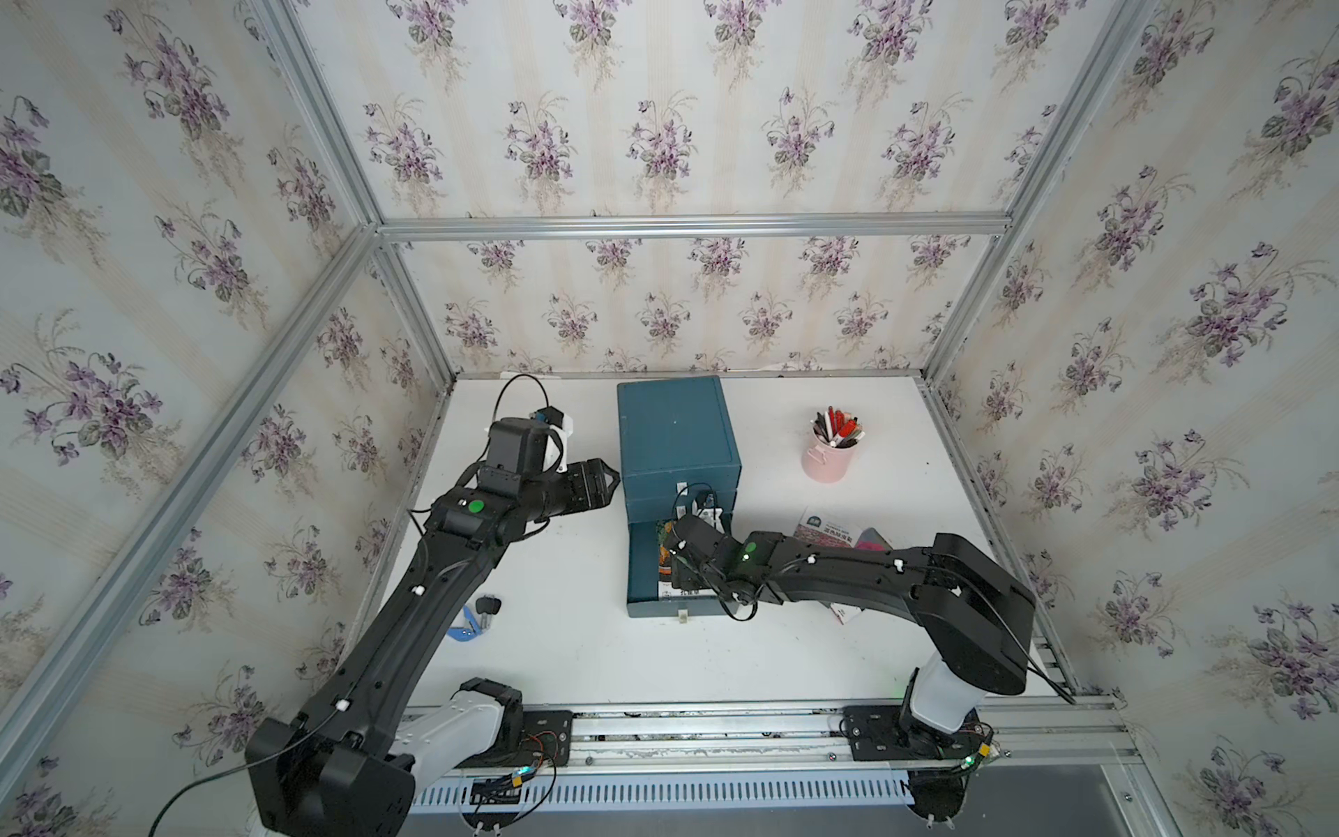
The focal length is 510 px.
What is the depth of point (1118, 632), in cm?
77.8
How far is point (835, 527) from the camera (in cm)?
95.8
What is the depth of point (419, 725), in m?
0.526
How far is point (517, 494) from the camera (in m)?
0.565
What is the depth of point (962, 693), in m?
0.546
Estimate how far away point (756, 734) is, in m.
0.762
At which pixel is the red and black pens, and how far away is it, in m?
(831, 425), 1.001 m
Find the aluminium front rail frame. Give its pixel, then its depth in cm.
(703, 757), 73.6 cm
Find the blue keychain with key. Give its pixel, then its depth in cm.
(487, 607), 84.3 cm
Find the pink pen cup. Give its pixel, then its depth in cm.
(826, 463), 97.3 cm
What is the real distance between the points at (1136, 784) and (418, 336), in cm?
146.6
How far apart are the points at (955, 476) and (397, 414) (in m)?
1.176
